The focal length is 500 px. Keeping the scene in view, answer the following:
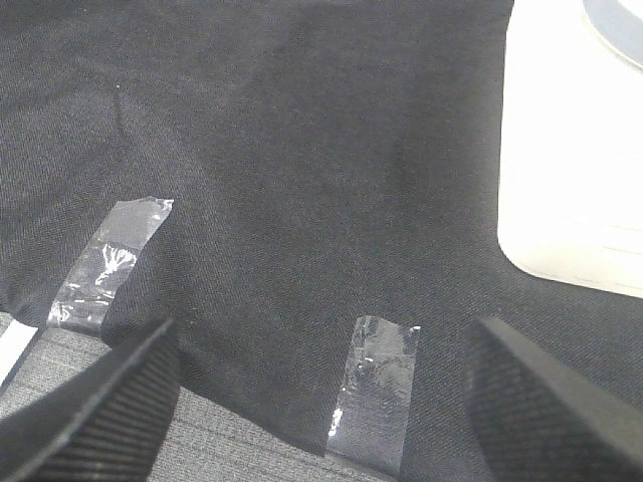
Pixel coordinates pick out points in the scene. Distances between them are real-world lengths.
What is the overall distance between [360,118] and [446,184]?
0.336 ft

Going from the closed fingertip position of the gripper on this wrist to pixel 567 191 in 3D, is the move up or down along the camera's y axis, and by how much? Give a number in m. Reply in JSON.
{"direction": "up", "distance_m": 0.049}

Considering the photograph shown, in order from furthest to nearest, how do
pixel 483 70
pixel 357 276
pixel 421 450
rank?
pixel 483 70, pixel 357 276, pixel 421 450

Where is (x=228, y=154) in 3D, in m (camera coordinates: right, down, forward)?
(-0.080, -0.059, 0.430)

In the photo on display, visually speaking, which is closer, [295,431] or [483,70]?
[295,431]

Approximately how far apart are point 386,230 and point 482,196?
0.283 feet

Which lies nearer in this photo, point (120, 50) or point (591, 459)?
point (591, 459)

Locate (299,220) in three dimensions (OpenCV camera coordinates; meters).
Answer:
(-0.017, -0.002, 0.392)

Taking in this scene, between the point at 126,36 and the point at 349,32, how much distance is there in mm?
231

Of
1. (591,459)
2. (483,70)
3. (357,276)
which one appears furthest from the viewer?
(483,70)

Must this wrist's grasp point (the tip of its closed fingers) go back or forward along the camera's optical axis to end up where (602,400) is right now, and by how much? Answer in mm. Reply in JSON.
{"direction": "back", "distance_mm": 39}

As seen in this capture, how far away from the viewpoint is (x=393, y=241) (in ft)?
1.25

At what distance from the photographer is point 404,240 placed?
38.1cm

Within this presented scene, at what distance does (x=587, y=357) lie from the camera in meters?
0.33

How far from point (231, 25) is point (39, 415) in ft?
1.71

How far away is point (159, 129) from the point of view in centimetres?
44.6

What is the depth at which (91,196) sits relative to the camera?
0.40 metres

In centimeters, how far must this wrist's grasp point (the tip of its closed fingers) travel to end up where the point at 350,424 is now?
20.7

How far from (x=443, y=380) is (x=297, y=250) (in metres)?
0.14

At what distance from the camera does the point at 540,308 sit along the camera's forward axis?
1.140 ft

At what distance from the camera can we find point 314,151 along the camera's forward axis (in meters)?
0.43

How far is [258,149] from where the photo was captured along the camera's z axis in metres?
0.43

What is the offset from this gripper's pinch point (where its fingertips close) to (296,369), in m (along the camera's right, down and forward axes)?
(-0.016, 0.063, 0.205)

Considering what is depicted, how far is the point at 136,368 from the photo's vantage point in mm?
95

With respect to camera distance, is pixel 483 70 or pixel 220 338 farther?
pixel 483 70

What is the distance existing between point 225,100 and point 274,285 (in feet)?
0.66

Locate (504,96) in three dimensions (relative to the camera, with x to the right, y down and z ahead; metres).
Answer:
(0.167, -0.116, 0.462)
